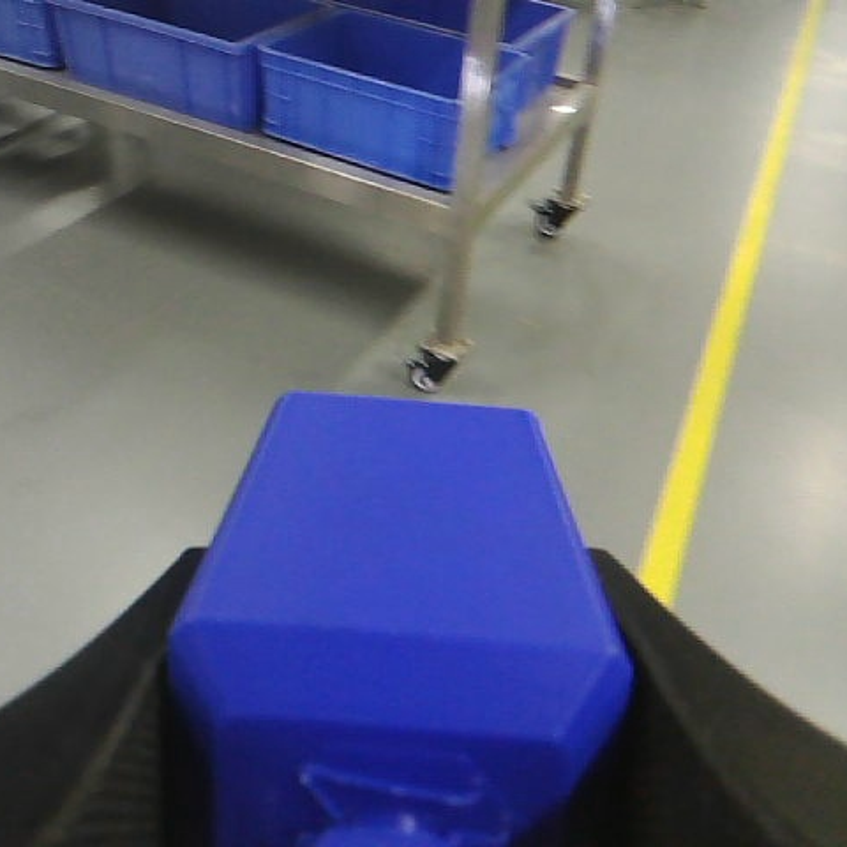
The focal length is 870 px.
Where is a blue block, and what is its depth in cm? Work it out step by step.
Location: (403, 669)
Edges: (177, 620), (611, 620)
Apparent size = 611 - 177 = 434 px
True size ≈ 4.7 cm
Distance = focal length · true size / apparent size = 870 · 4.7 / 434 = 9.4 cm
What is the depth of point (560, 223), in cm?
224.2
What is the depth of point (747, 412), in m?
1.783
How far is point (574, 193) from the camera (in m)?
2.209
